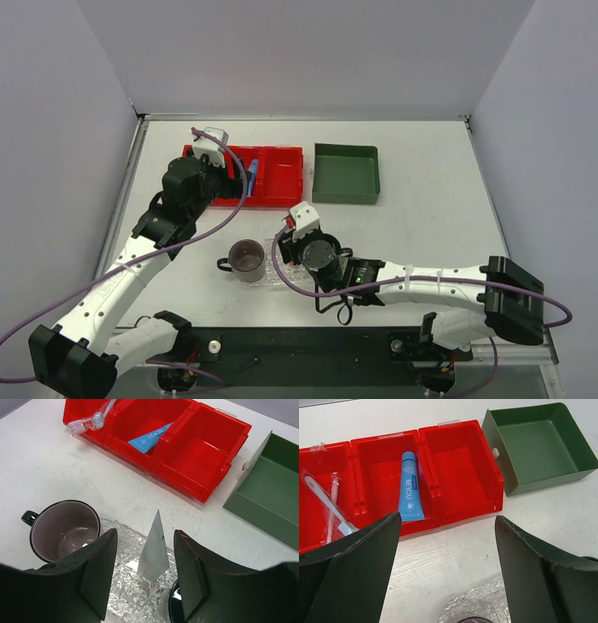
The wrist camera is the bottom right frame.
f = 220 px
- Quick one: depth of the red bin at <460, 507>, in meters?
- In camera coordinates, the red bin at <460, 507> has a depth of 0.383 m.
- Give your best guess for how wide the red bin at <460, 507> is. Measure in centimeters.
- To grasp the red bin at <460, 507>, the gripper must open about 11.8 cm.
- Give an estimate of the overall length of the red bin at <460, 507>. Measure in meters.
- Measured along its longest side, the red bin at <460, 507> is about 0.179 m.
